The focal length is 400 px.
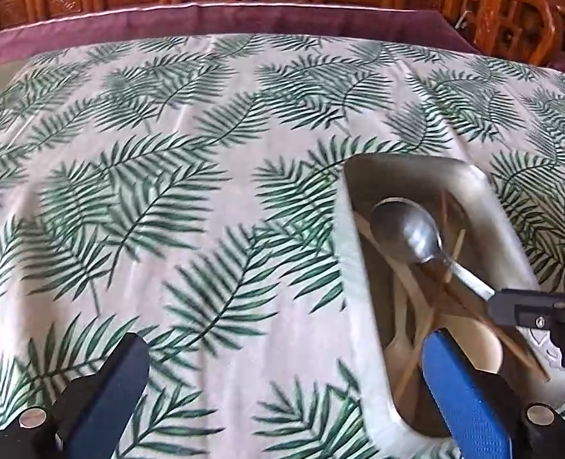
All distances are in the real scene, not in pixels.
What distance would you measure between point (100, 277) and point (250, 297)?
0.112 m

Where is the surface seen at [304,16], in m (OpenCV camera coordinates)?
(0.059, -0.578, 0.961)

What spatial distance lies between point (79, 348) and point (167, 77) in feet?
1.188

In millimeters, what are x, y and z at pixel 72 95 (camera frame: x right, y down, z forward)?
(-272, -172, 438)

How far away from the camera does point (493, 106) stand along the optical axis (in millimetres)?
483

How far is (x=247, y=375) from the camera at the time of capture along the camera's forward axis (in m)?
0.229

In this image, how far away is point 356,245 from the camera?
0.757ft

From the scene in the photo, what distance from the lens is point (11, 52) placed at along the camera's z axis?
829mm

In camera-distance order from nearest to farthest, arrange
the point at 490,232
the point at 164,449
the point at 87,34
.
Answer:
the point at 164,449, the point at 490,232, the point at 87,34

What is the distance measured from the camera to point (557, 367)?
0.606 ft

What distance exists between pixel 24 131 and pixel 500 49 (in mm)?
1066

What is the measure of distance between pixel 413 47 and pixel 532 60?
387mm

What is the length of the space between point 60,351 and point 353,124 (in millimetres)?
351

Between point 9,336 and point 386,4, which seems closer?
point 9,336

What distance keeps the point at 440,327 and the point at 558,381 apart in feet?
0.290

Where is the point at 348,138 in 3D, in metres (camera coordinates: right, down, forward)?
(0.068, -0.094, 0.396)

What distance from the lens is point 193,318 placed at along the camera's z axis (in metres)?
0.252

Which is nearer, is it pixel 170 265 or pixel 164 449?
pixel 164 449

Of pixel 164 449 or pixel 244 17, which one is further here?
pixel 244 17

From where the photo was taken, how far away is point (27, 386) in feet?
0.659

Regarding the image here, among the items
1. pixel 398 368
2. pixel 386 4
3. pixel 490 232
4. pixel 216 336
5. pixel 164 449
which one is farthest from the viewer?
pixel 386 4

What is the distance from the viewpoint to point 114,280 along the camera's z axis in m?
0.267

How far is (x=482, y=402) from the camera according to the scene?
78 mm
